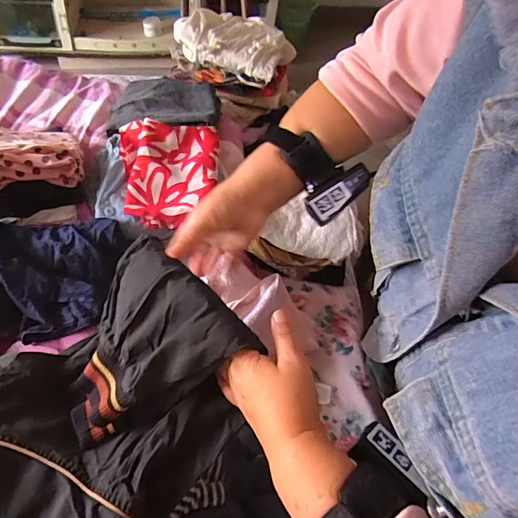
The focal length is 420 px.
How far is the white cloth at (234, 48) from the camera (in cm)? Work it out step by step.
Edge pixels: (174, 24), (291, 62)
Actual span: about 29.1 cm
Span in the image = sqrt((291 - 174)^2 + (62 - 24)^2) = 123 px
Distance = focal length * actual span / span in the image = 420 * 29.1 / 123 = 99.4 cm
